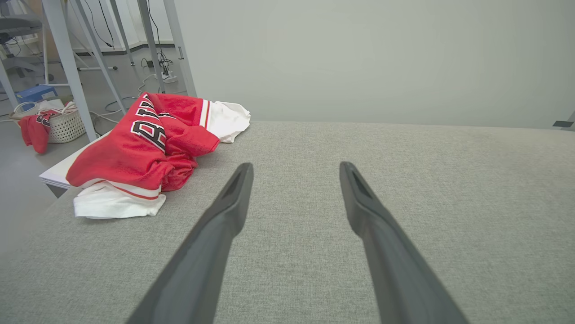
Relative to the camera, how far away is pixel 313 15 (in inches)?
20.71

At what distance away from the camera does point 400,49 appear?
55.3 centimetres

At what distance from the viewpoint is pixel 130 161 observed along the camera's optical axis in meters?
0.244

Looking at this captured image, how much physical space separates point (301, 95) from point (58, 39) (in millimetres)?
884

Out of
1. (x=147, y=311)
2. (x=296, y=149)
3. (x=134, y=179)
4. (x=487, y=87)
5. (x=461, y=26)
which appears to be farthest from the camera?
(x=487, y=87)

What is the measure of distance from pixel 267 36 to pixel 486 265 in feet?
1.979

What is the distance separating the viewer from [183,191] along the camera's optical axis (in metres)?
0.290

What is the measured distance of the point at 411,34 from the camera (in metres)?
0.529

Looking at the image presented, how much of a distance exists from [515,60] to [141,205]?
880mm

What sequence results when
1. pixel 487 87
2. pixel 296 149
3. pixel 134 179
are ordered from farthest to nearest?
pixel 487 87 > pixel 296 149 > pixel 134 179

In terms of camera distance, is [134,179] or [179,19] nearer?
[134,179]

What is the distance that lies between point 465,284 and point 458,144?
26.8cm

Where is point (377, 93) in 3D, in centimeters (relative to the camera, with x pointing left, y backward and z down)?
(-26.3, -62.9, -17.6)

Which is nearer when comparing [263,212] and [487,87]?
[263,212]

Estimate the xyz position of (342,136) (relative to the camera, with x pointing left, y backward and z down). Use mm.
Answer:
(-104, -401, -34)

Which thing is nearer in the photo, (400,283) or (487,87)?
(400,283)

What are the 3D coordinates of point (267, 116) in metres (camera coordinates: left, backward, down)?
(0.059, -0.706, -0.124)

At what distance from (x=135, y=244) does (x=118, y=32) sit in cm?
306.0

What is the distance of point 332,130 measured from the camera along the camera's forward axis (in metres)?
0.425

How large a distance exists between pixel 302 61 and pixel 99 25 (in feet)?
9.475

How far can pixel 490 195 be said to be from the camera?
0.904 feet

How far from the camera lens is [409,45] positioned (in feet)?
1.787

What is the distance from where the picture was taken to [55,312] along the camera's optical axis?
181mm
